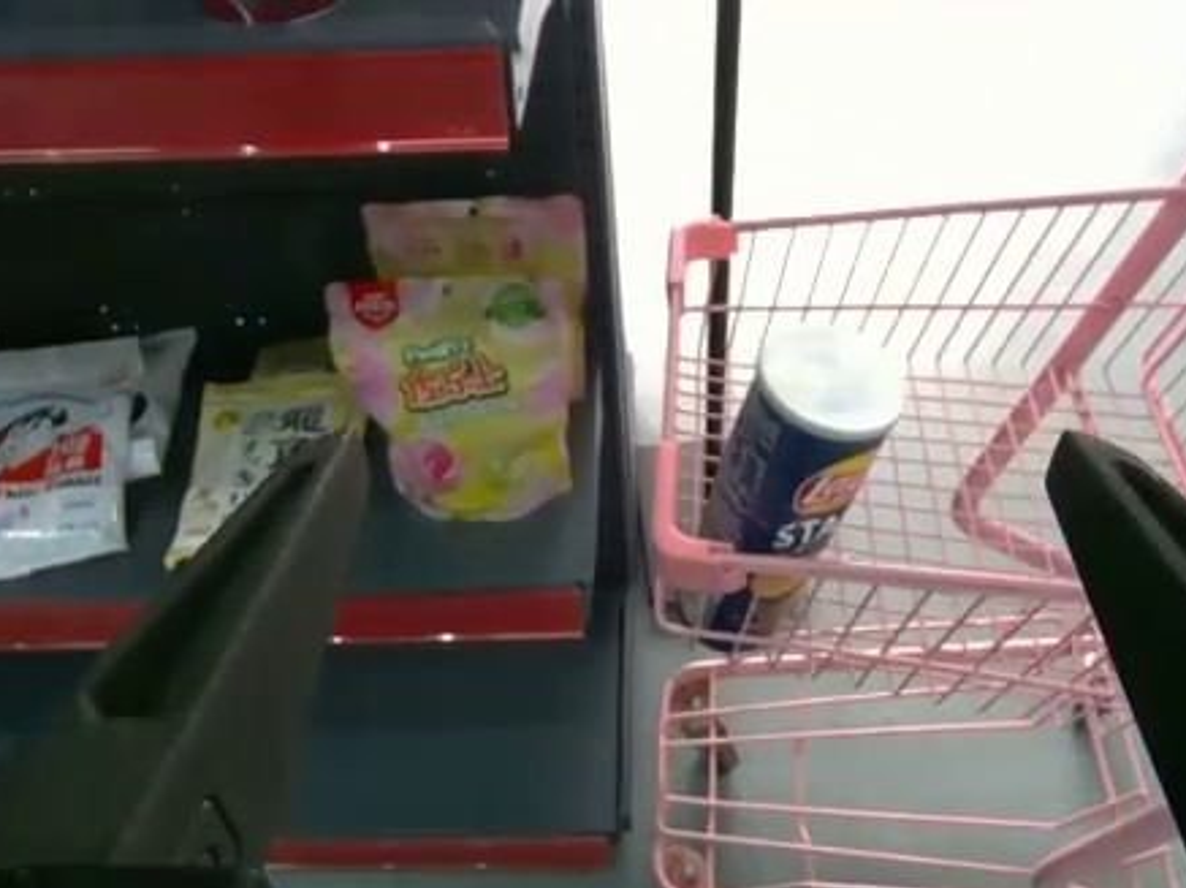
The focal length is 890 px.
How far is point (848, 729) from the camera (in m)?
1.149
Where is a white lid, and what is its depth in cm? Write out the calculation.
Position in the image: (834, 381)
Edge pixels: (758, 382), (905, 382)
Apparent span = 905 - 758 = 147 px
Actual span ≈ 6.7 cm
Distance = focal length · actual span / apparent span = 890 · 6.7 / 147 = 40.6 cm
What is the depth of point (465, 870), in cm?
103.7
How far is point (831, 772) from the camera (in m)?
1.117
